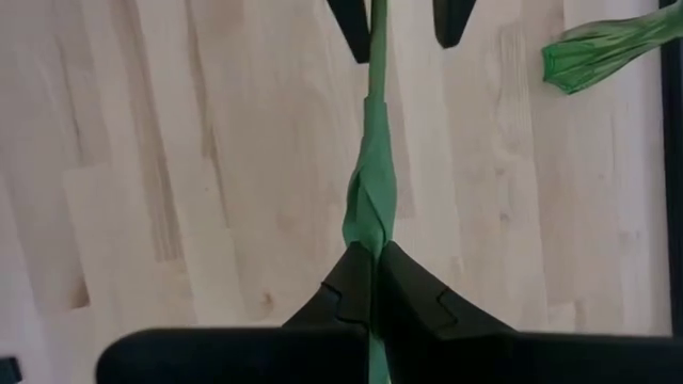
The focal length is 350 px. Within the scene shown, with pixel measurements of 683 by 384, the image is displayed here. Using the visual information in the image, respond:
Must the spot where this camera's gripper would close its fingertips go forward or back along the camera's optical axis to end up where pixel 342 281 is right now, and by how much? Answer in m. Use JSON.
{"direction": "back", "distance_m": 0.034}

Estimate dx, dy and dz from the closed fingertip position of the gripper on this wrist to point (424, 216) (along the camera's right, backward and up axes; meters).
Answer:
(0.074, -0.254, -0.005)

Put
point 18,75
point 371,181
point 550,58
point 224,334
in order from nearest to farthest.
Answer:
point 224,334, point 371,181, point 18,75, point 550,58

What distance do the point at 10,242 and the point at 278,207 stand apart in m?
0.243

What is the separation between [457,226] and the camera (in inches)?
14.51

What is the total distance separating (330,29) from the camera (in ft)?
1.093

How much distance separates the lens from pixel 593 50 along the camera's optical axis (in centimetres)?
31.4

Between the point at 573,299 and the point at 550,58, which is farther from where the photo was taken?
the point at 573,299

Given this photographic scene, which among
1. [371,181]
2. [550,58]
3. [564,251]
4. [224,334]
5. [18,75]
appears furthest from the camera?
[564,251]

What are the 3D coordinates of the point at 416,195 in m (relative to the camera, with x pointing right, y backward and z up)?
(0.076, -0.360, -0.003)

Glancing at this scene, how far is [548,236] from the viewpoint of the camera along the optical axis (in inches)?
15.10

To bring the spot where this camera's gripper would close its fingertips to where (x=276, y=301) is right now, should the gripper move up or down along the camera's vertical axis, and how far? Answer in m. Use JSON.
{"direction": "down", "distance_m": 0.091}

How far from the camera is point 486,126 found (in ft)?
1.190

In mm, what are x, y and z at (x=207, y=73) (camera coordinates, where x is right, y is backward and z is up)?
(-128, -322, 113)

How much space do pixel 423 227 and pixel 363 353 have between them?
1.108ft

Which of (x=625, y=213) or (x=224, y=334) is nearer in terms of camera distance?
(x=224, y=334)

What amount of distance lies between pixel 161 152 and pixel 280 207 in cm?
12.2

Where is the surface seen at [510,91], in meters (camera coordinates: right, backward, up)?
(0.177, -0.363, 0.108)

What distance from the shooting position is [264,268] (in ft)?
1.133

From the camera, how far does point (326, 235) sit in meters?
0.351

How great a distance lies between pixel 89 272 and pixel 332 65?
1.003 ft

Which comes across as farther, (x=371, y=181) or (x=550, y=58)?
(x=550, y=58)

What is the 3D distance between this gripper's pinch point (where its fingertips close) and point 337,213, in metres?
0.242

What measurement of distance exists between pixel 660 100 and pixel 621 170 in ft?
0.288

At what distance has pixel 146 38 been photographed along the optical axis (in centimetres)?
31.3

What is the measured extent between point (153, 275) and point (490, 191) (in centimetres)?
35.4

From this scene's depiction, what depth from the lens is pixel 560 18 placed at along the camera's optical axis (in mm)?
362
